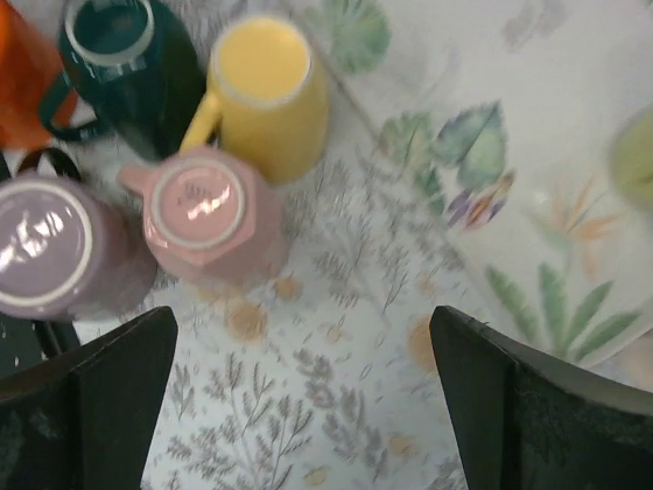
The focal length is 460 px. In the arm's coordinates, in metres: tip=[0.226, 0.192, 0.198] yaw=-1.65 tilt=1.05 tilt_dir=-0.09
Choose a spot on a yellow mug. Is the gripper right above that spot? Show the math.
Yellow mug: pixel (266, 103)
Going straight down, the gripper lands at: (298, 332)
Offset right in the image ≈ -0.018 m
Offset up in the image ≈ 0.120 m
Image right, in the arm's axes = (cos(yaw), sin(yaw)) = (cos(-1.65), sin(-1.65)) = (-0.079, -0.997)
Image up, in the arm's axes = (-sin(yaw), cos(yaw)) = (0.997, -0.079)
Move = offset right * image right + offset up * image up = -0.018 * (-0.079, -0.997) + 0.120 * (0.997, -0.079) = (0.121, 0.008) m
Target = tip + move = (0.226, 0.192) + (0.121, 0.008) = (0.347, 0.200) m
Distance to move = sqrt(0.121^2 + 0.008^2) = 0.121 m
Lined up (within 0.02 m)? 0.121 >= 0.02, so no
